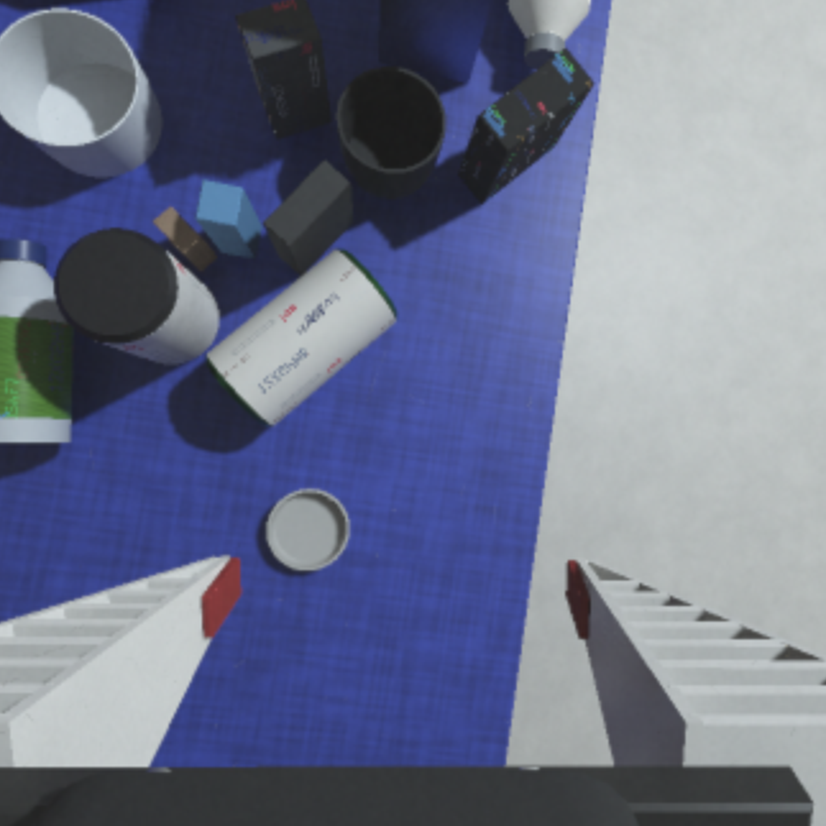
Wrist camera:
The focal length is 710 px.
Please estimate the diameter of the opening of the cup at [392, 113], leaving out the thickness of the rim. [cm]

6.9

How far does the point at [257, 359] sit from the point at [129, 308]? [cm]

8.6

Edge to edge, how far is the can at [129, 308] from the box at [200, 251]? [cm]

0.8

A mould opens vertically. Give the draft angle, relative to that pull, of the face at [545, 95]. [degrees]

89

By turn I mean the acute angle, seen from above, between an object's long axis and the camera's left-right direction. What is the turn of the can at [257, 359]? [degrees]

42

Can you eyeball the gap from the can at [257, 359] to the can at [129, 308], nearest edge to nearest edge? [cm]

1.0

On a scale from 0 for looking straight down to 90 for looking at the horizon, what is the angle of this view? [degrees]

4

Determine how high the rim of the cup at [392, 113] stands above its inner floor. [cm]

6.2

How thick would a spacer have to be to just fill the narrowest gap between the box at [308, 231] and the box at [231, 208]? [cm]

1.6

